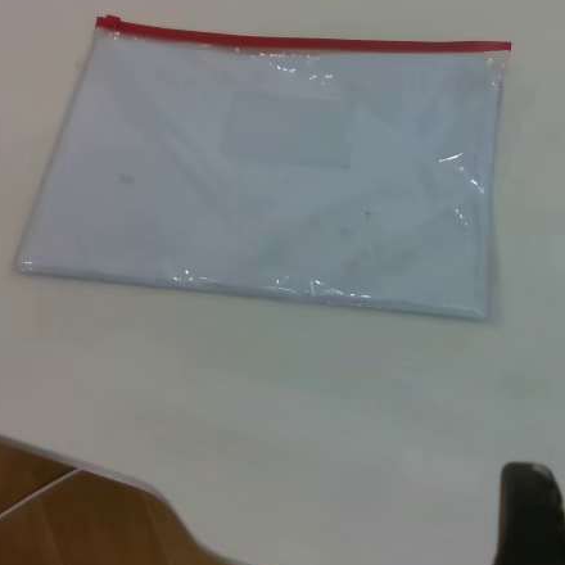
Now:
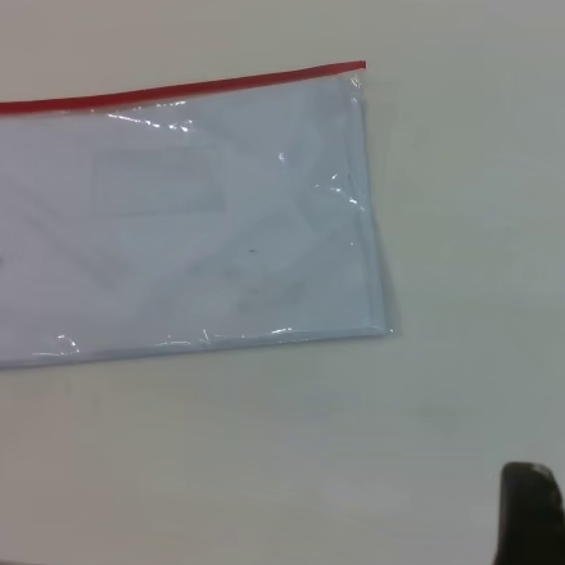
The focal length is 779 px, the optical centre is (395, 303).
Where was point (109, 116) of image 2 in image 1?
[253, 57]
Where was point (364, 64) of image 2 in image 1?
[509, 46]
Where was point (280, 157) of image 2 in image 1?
[410, 127]
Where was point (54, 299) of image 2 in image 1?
[175, 226]
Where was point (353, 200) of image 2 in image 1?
[474, 181]
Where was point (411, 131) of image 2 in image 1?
[544, 122]
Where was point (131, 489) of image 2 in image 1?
[219, 420]
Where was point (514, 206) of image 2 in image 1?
out of view
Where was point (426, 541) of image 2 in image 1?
[492, 530]
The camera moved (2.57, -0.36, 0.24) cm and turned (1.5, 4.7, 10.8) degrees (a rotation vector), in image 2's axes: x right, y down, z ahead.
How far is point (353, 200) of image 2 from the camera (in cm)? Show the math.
Match in image 1: (474, 181)
Lens distortion: small
With the camera's turn undone = (474, 181) rotated by (-1.5, -4.7, -10.8) degrees = (388, 196)
Shift in x = 388 - 353 = 35 px
Pixels from centre = 388 - 395 = -7 px
Depth = (focal length * move right - pixels from centre * move ahead) / shift = (779 * 2.57 - (-7) * 0.24) / 35 = (2002.03 - (-1.68)) / 35 = 2003.71 / 35 = 57.2 cm
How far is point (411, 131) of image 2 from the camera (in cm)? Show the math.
Match in image 1: (544, 122)
Lens distortion: small
With the camera's turn undone = (544, 122) rotated by (-1.5, -4.7, -10.8) degrees = (444, 127)
Shift in x = 444 - 411 = 33 px
Pixels from centre = 444 - 395 = 49 px
Depth = (focal length * move right - pixels from centre * move ahead) / shift = (779 * 2.57 - 49 * 0.24) / 33 = (2002.03 - 11.76) / 33 = 1990.27 / 33 = 60.3 cm
